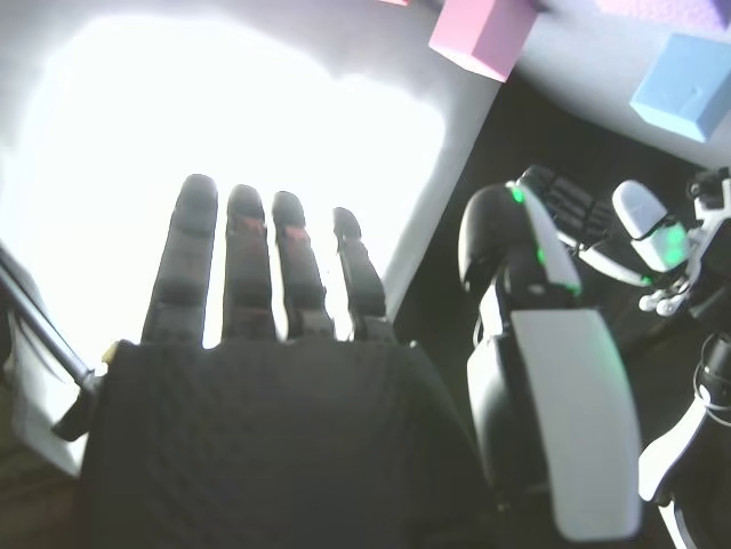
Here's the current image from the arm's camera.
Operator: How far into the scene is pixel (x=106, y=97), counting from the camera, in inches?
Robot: 15.9
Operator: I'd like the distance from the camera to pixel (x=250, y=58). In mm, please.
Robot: 447
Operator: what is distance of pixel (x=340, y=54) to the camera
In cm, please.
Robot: 49.4
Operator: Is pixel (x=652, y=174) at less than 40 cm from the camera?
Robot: No.
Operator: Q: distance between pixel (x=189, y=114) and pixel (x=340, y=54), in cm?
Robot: 20.9
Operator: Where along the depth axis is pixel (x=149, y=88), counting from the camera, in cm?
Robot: 41.9
